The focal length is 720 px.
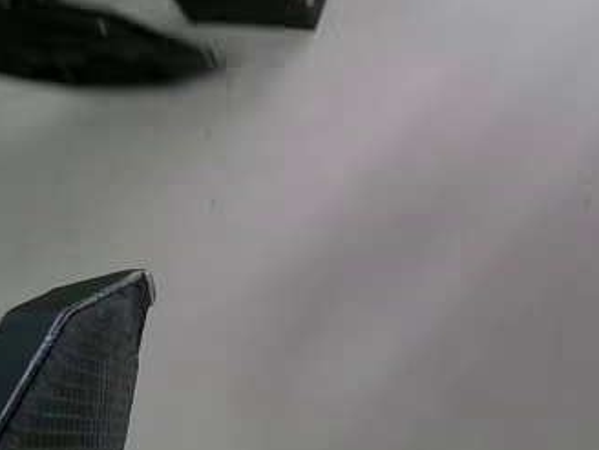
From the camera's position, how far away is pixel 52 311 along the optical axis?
8.1 cm

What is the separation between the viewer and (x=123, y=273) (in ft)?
0.34

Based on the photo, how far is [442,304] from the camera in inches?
6.58

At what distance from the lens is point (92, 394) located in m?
0.08

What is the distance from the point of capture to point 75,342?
0.08m

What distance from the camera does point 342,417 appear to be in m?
0.16

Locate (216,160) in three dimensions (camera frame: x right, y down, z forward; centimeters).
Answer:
(-2.3, -1.8, 20.8)

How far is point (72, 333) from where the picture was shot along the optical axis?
7.8cm

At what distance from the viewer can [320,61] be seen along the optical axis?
0.708 ft

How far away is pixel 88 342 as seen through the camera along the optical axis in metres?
0.08

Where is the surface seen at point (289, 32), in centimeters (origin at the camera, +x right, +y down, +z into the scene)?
(-0.3, -5.8, 22.4)
